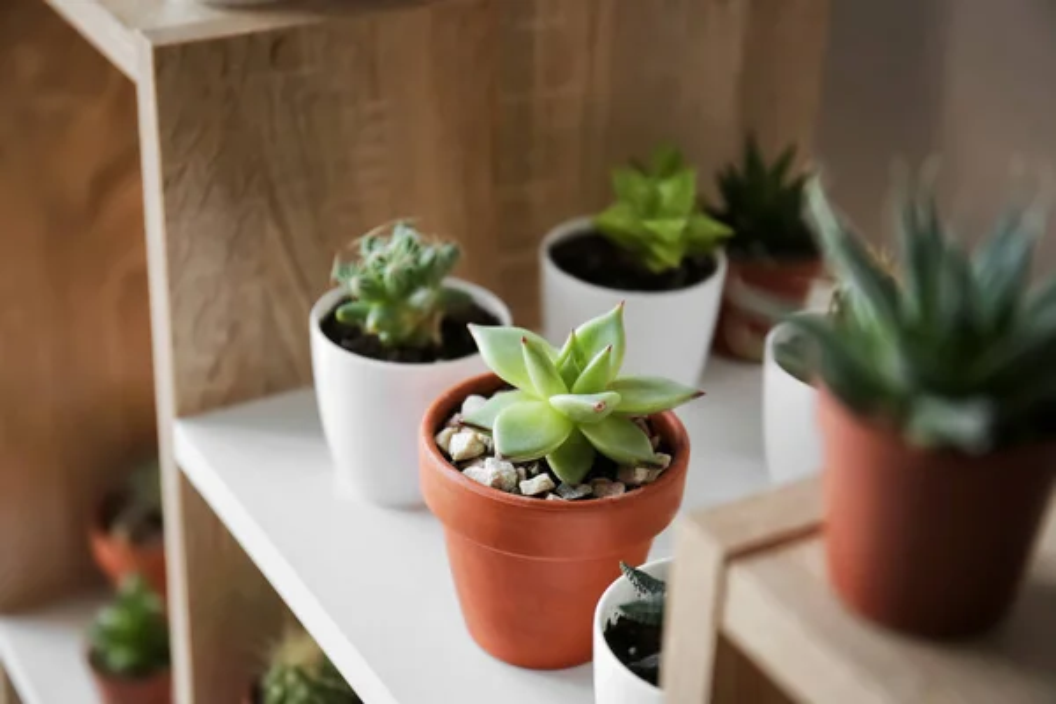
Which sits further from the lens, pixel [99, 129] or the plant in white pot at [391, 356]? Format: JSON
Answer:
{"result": "pixel [99, 129]"}
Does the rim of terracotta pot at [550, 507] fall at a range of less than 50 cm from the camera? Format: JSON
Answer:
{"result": false}
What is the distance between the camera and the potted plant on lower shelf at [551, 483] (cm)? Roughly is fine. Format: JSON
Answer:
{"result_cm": 74}
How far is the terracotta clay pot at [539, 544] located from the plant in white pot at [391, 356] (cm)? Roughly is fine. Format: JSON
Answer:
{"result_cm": 13}
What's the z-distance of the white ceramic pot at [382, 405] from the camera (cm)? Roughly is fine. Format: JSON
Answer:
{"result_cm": 82}
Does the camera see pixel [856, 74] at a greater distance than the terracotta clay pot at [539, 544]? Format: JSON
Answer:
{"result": true}
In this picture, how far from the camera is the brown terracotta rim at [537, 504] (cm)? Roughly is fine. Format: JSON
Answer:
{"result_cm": 73}
